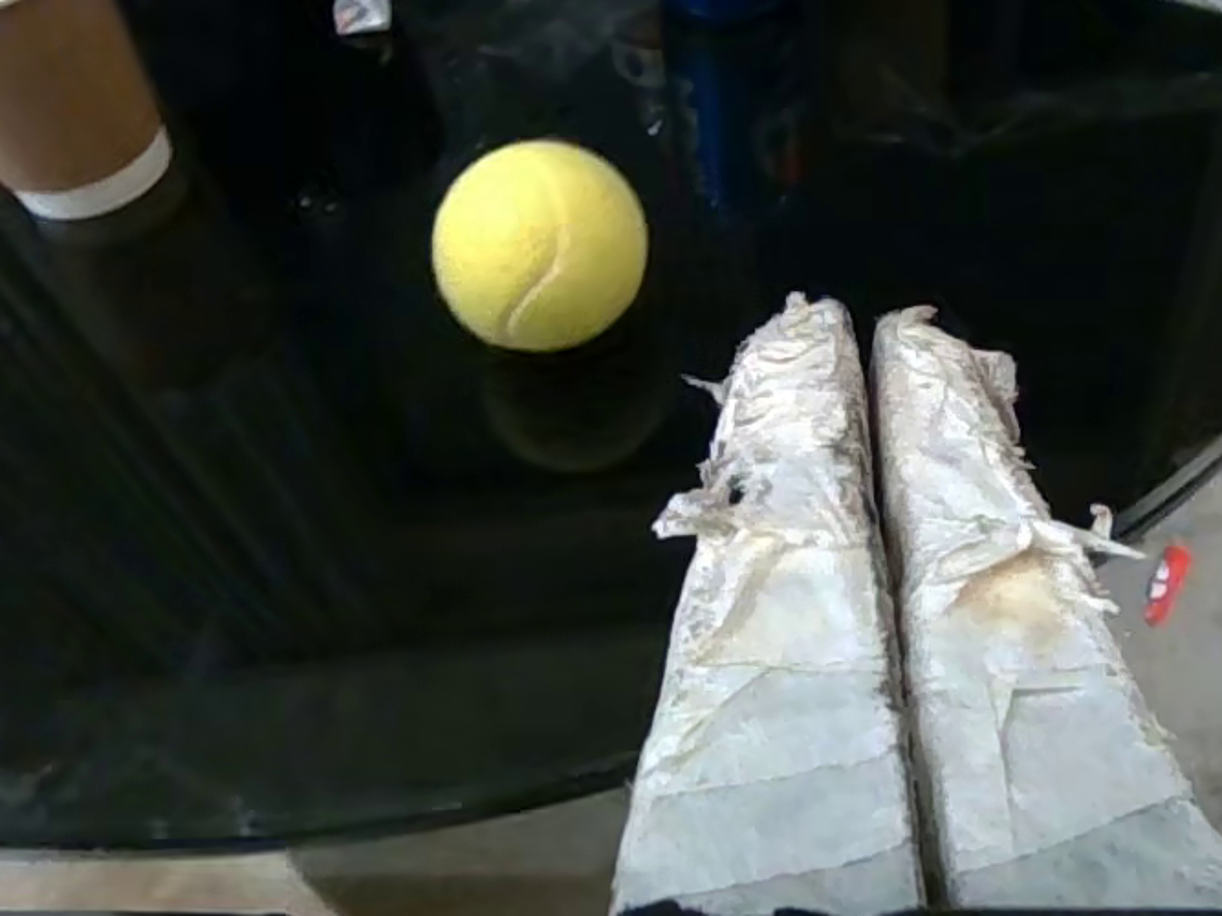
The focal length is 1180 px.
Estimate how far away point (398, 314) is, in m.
0.402
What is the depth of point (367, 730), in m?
0.307
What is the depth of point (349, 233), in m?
0.430
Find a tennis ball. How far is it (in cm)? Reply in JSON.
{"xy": [539, 242], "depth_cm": 34.3}
